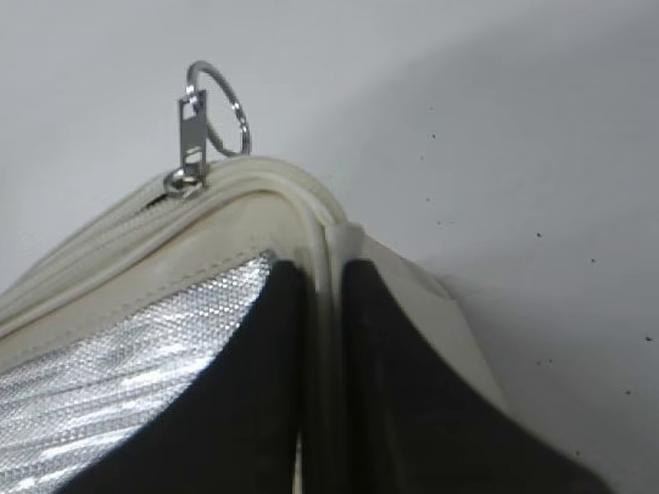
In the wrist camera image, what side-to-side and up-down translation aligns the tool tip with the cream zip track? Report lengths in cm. 3.9 centimetres to the left; 1.3 centimetres up.
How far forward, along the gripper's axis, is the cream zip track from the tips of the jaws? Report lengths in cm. Approximately 1.8 centimetres.
